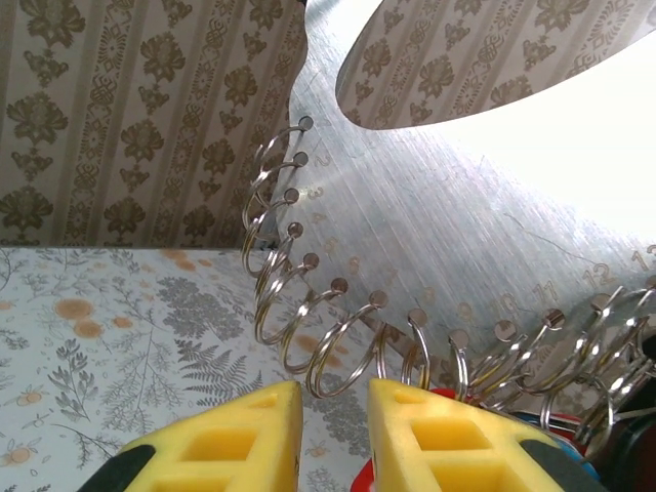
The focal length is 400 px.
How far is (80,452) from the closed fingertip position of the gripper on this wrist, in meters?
0.338

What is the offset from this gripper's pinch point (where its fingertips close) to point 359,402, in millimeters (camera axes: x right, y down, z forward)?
(35, 167, 425)

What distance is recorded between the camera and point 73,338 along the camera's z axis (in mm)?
428

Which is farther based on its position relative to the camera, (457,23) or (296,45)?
(296,45)

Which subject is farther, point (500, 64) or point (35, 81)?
point (500, 64)

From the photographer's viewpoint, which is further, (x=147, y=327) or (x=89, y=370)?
(x=147, y=327)

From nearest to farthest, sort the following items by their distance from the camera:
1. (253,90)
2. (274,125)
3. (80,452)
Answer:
(80,452), (253,90), (274,125)

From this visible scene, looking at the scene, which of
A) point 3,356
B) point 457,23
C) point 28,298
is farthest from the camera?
point 457,23

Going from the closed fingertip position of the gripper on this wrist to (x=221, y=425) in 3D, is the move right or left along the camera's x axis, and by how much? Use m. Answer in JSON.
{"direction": "left", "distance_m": 0.021}

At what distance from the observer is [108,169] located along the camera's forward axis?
0.637m

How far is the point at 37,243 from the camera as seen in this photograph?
24.45 inches

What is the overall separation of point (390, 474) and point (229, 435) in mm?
29

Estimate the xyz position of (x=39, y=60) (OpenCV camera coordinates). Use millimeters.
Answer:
(-379, -240, 514)

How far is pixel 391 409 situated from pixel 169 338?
0.469m

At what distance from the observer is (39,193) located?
589mm

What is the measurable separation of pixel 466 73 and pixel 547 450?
2.241ft

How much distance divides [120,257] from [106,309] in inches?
5.25

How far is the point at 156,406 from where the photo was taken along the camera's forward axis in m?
0.393

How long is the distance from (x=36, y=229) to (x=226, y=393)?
1.379 feet

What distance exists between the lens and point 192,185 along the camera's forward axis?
748 millimetres

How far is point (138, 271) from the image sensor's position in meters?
0.590

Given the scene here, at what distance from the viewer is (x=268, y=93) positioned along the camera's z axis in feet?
2.478

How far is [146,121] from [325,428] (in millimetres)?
534

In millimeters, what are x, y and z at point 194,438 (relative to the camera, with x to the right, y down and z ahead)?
(-23, 32, 66)

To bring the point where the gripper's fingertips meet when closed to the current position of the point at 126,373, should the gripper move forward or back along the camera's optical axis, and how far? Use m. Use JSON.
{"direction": "forward", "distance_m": 0.322}

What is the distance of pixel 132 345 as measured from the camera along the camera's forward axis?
452mm

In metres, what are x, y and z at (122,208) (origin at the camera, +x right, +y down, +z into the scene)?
(-0.358, -0.064, 0.683)
